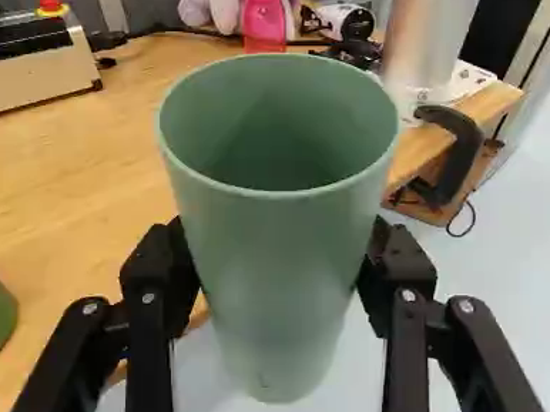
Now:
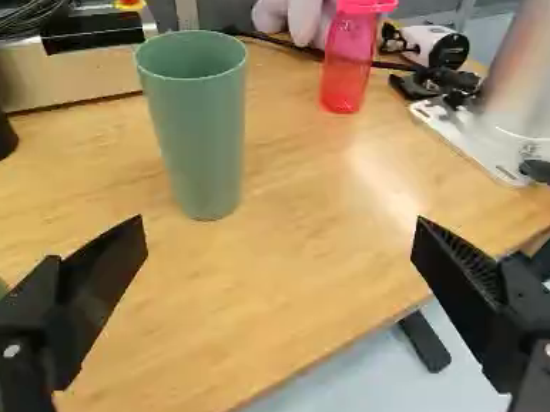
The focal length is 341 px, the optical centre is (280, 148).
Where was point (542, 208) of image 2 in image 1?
[430, 143]
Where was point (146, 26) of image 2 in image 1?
[71, 29]
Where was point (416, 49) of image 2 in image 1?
[329, 26]
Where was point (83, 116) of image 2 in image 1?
[22, 121]
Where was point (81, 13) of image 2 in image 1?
[4, 24]
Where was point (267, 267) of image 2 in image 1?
hidden
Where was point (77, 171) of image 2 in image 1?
[25, 169]
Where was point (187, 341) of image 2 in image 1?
hidden
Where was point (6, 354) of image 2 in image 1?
on the gripper
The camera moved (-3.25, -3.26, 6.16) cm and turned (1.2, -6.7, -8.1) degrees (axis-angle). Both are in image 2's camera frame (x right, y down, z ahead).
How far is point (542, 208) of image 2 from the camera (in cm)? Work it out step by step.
Same point in image 1: (430, 143)
Lens distortion: small
Without the rotation = (430, 143) rotated by (-1.2, 6.7, 8.1) degrees = (479, 175)
Parallax in x = 479 - 542 = -63 px
Pixels from centre = 479 - 280 = 199 px
Depth = (focal length * move right - pixels from centre * move ahead) / parallax = (341 * (-3.25) - 199 * 6.16) / (-63) = (-1108.25 - 1225.84) / (-63) = -2334.09 / (-63) = 37.0 cm
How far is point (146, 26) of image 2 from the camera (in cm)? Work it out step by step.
Same point in image 1: (71, 29)
Lens distortion: small
Without the rotation = (71, 29) rotated by (-1.2, 6.7, 8.1) degrees = (140, 20)
Parallax in x = 140 - 146 = -6 px, too small to triangulate
Depth ~ 46.8 cm
